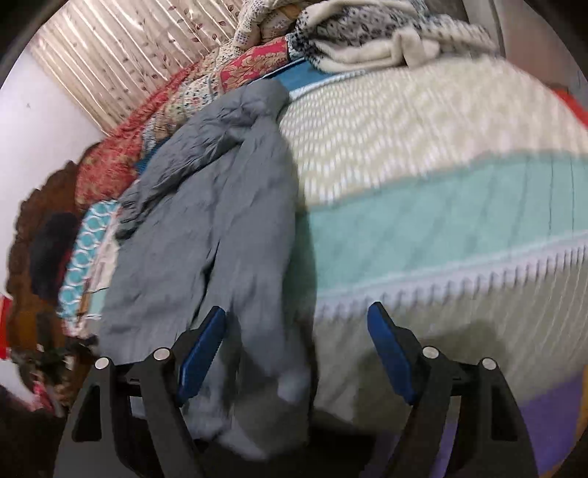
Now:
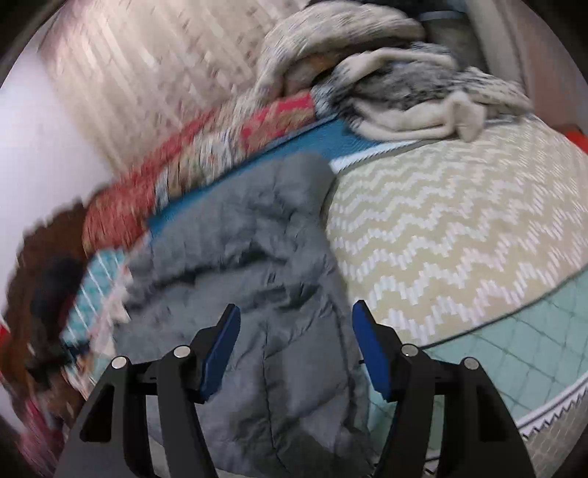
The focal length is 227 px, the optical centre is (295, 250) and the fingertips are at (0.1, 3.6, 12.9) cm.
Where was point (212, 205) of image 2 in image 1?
[192, 126]
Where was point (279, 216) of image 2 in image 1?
[247, 124]
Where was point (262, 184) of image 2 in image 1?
[231, 104]
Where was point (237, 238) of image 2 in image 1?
[214, 142]
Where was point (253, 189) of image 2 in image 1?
[224, 108]
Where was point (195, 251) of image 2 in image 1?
[178, 162]
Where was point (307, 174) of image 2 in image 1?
[266, 91]
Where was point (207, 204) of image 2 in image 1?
[187, 127]
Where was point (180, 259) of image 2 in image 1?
[166, 174]
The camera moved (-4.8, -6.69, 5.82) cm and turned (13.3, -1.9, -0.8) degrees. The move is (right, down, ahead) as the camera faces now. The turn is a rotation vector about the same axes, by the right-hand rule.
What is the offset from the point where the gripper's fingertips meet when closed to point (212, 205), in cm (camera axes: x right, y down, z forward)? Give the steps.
In image 1: (192, 126)
Lens distortion: too large to triangulate
Depth by eye ≈ 31.4 cm
Right of the camera ≈ -12.2 cm
Down from the camera ≈ -6.6 cm
Offset = (right, down, depth) - fingertips = (-12.2, -6.6, 31.4) - (0.1, 3.6, 12.9) = (-12.3, -10.2, 18.5) cm
Would closing now pinch that exact spot? no
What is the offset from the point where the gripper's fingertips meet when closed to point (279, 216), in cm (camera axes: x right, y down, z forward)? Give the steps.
In image 1: (247, 124)
Lens distortion: too large to triangulate
Depth by eye ≈ 26.6 cm
Right of the camera = (x - centre x) × depth / focal length = (279 - 295) × 26.6 / 227 = -1.9 cm
Down from the camera = (y - centre y) × depth / focal length = (216 - 250) × 26.6 / 227 = -4.0 cm
Offset = (right, down, depth) - fingertips = (-1.9, -4.0, 26.6) - (0.1, 3.6, 12.9) = (-2.0, -7.6, 13.7) cm
Would closing now pinch that exact spot? no
